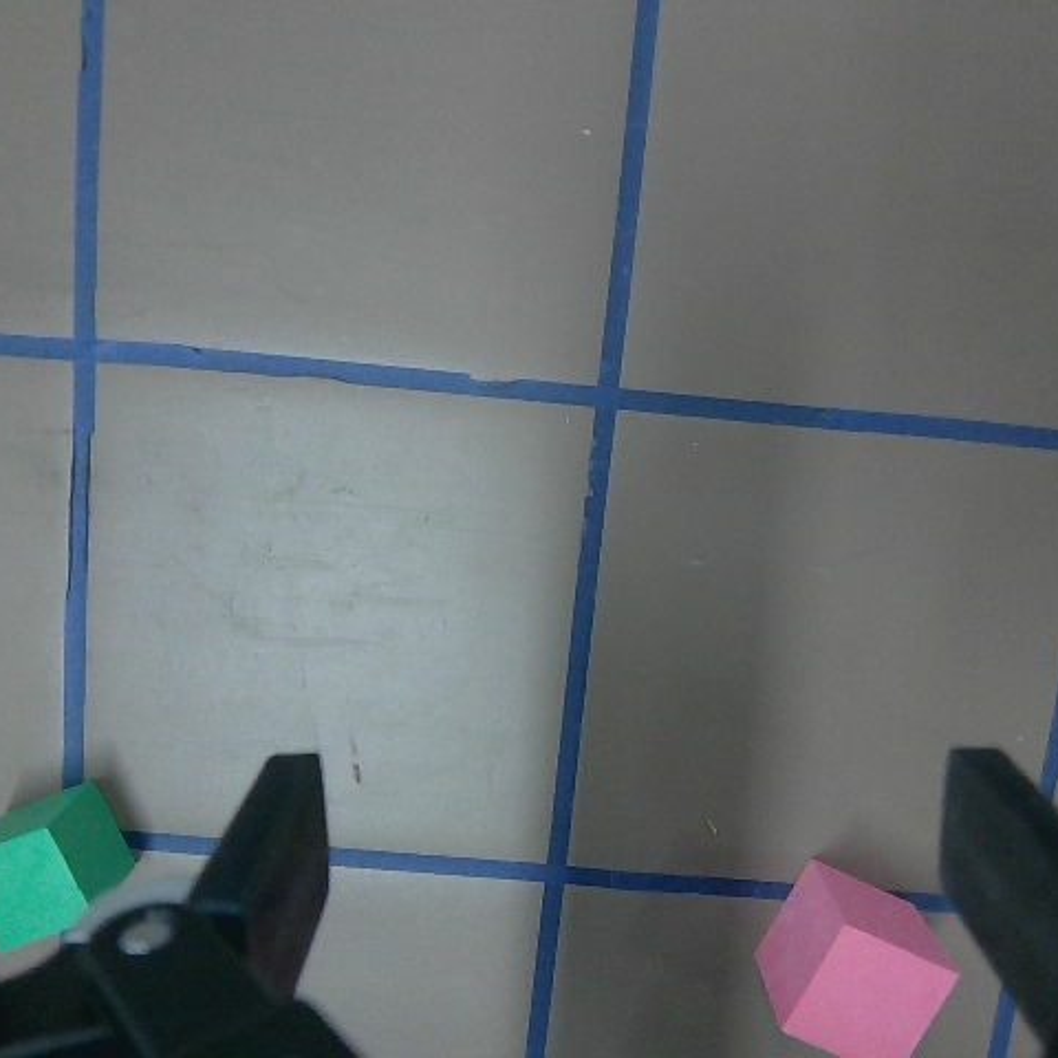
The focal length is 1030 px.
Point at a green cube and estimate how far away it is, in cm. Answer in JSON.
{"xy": [51, 854], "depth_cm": 45.0}
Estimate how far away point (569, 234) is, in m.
0.459
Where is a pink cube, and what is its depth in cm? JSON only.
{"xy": [856, 970], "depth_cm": 46.2}
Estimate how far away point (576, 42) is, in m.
0.446
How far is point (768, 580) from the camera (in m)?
0.487
